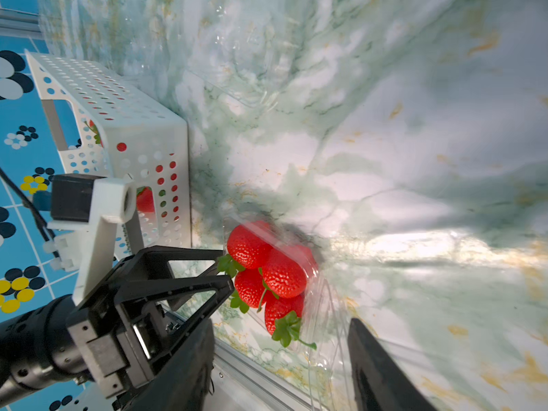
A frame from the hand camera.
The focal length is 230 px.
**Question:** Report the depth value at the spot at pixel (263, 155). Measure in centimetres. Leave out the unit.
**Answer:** 18.5

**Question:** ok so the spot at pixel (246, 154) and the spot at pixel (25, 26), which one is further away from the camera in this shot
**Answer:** spot at pixel (25, 26)

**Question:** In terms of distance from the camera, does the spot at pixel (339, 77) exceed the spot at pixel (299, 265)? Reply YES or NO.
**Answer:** NO.

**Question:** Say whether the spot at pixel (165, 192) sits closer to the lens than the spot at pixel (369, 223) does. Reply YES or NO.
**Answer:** NO.

